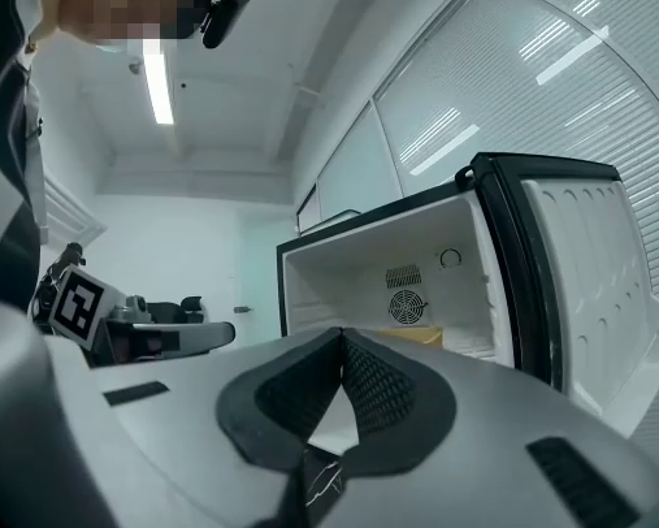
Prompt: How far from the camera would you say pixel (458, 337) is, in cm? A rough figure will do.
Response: Pixel (458, 337) sits about 37 cm away.

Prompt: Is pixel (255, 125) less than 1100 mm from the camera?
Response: No.

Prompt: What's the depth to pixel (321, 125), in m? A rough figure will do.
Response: The camera is 1.90 m from pixel (321, 125).

